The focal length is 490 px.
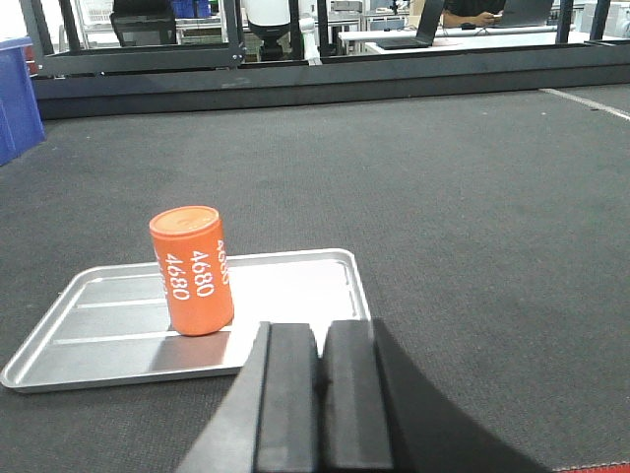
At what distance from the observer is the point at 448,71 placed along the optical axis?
99.4 centimetres

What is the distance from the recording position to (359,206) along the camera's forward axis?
531 millimetres

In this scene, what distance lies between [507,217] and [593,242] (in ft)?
0.262

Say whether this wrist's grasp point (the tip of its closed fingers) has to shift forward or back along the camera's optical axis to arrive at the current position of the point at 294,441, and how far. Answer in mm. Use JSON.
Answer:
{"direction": "back", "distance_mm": 44}

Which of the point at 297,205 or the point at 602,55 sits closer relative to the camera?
the point at 297,205

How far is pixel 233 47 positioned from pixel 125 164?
3.423 ft

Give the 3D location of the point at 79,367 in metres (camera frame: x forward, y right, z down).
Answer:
(0.316, -0.151, 0.094)

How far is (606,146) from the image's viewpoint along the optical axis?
25.89 inches

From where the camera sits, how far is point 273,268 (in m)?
0.419

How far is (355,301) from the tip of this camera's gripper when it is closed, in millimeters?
251

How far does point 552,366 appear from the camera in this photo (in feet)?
0.979

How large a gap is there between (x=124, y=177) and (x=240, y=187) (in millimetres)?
173

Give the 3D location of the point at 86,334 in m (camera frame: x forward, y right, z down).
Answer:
(0.349, -0.161, 0.080)

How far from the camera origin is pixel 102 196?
599 mm

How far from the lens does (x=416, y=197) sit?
21.43 inches

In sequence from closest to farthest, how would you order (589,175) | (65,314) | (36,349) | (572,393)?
(572,393) < (36,349) < (65,314) < (589,175)

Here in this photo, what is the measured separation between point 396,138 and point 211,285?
0.503 metres

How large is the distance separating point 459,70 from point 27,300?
87.6 centimetres

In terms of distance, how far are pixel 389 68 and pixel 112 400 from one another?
0.850 m

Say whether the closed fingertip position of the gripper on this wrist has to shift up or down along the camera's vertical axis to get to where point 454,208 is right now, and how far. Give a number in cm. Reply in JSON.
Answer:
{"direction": "up", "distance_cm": 4.3}

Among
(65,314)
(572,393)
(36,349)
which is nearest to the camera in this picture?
(572,393)

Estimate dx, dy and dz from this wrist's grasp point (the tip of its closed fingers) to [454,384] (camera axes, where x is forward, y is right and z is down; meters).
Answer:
(0.168, 0.082, 0.066)

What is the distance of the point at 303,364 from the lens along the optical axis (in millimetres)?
97

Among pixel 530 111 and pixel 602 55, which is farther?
pixel 602 55

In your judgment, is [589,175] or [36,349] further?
[589,175]

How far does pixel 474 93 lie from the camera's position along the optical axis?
3.319 feet

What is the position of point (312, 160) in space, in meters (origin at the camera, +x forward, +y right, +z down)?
(0.689, -0.003, -0.086)
